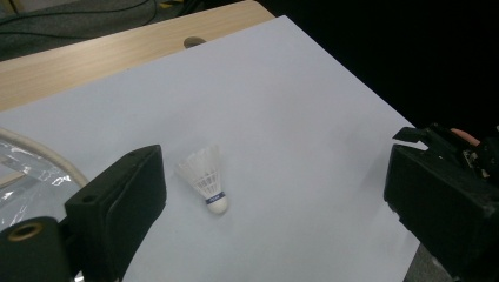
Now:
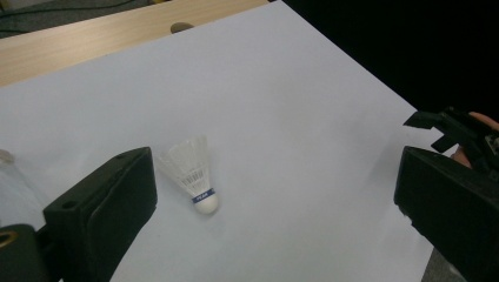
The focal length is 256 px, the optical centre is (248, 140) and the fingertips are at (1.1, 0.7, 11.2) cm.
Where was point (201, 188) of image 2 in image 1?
[214, 191]
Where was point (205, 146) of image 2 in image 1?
[217, 154]
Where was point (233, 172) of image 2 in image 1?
[241, 177]
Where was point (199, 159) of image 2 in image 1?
[212, 165]
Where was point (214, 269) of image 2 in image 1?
[224, 261]
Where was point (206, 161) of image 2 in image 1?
[218, 167]
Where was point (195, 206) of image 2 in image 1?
[208, 206]
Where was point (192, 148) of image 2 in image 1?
[207, 156]
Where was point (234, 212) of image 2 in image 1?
[242, 212]
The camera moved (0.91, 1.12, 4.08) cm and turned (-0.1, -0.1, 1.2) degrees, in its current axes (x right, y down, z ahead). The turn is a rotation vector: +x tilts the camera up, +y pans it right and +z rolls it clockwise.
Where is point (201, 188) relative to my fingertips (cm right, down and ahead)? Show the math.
In image 1: (214, 191)
Lens distortion: small, but the shift is too small to rely on once the turn is undone
Depth by eye: about 26.6 cm
Right of the camera = (x - centre x) * depth / focal length = (201 - 248) * 26.6 / 256 = -4.9 cm
Down from the camera = (y - centre y) * depth / focal length = (188 - 140) * 26.6 / 256 = 5.0 cm
Offset = (right, down, depth) - fingertips = (-4.9, 5.0, 26.6) - (1.1, 0.7, 11.2) = (-6.0, 4.3, 15.4) cm
Would the fingertips close on that exact spot? no
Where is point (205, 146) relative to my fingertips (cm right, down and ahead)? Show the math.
In image 1: (217, 154)
Lens distortion: small
Without the rotation = (217, 154) rotated by (0.1, 0.1, -1.2) degrees = (218, 154)
Parallax in x = 218 - 205 = 13 px
Pixels from centre = 218 - 248 = -30 px
Depth = (focal length * move right - pixels from centre * move ahead) / parallax = (256 * 0.91 - (-30) * 4.08) / 13 = (232.96 - (-122.4)) / 13 = 355.36 / 13 = 27.3 cm
Right of the camera = (x - centre x) * depth / focal length = (205 - 248) * 27.3 / 256 = -4.6 cm
Down from the camera = (y - centre y) * depth / focal length = (146 - 140) * 27.3 / 256 = 0.6 cm
Offset = (right, down, depth) - fingertips = (-4.6, 0.6, 27.3) - (1.1, 0.7, 11.2) = (-5.7, -0.1, 16.1) cm
Would the fingertips close on that exact spot? no
